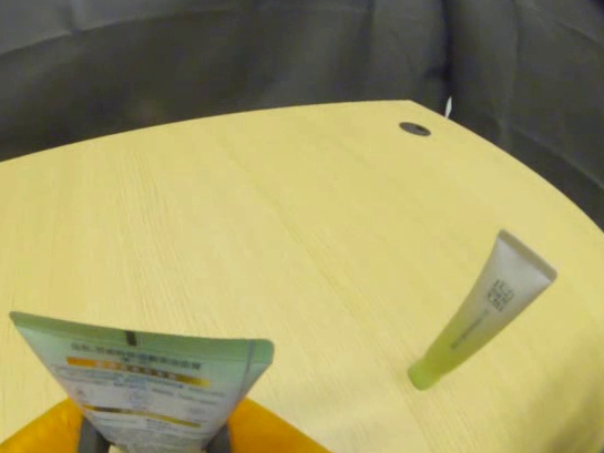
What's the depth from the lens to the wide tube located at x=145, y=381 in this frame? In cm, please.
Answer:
6.7 centimetres.
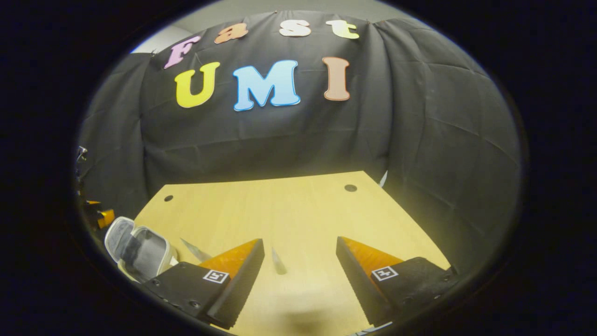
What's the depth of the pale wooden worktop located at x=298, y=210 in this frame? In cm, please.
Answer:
48.0 centimetres.
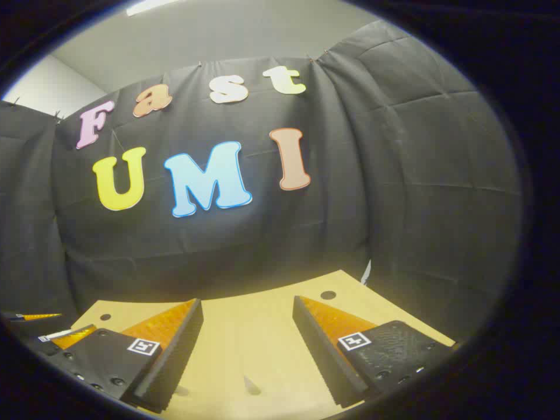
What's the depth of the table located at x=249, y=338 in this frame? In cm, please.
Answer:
38.7 centimetres.
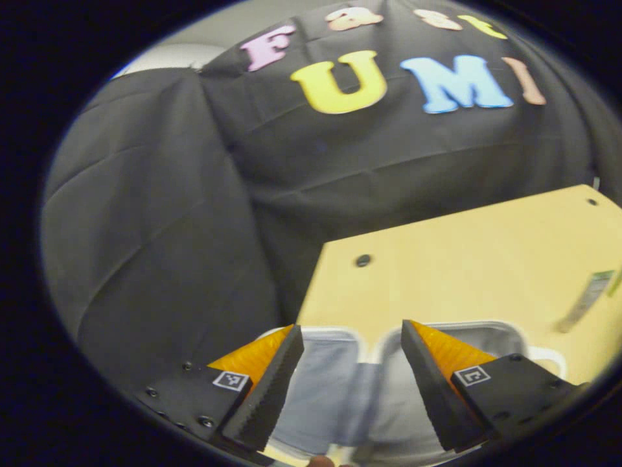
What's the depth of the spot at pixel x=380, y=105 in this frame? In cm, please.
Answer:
65.8 centimetres.
